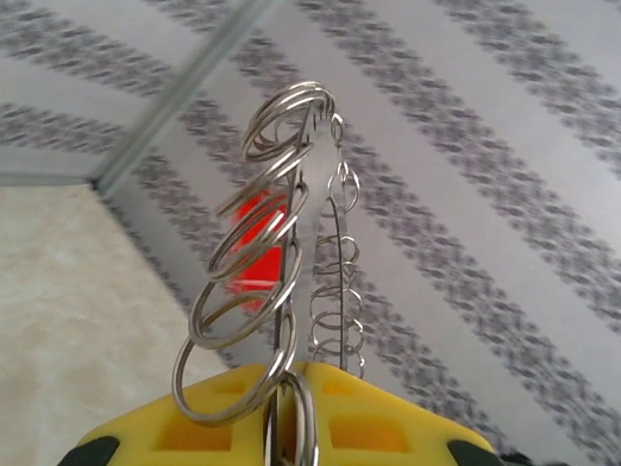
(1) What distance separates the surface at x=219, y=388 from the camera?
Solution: About 3.1 inches.
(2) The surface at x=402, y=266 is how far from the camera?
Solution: About 27.6 inches.
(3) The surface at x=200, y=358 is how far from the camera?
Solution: About 26.7 inches.
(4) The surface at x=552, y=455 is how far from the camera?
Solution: About 26.3 inches.
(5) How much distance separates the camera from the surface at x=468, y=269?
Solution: About 26.6 inches.
